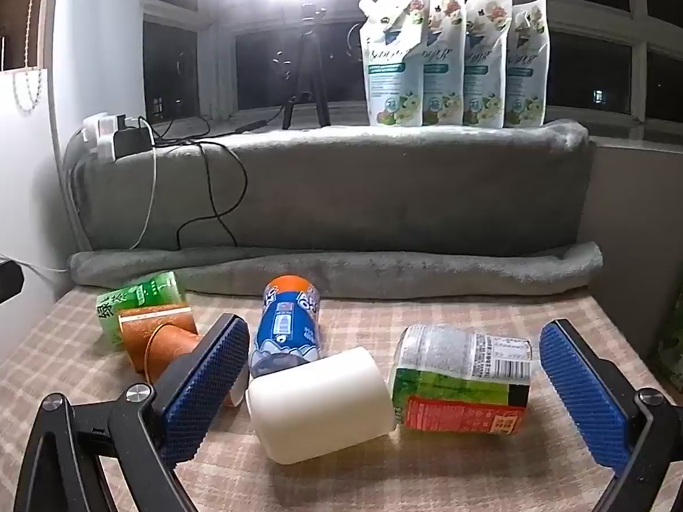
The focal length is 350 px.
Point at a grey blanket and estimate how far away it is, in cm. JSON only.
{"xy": [384, 274], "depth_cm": 41.8}
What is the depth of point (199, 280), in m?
0.423
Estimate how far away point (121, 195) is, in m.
0.429
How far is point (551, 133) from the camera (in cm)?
41.6
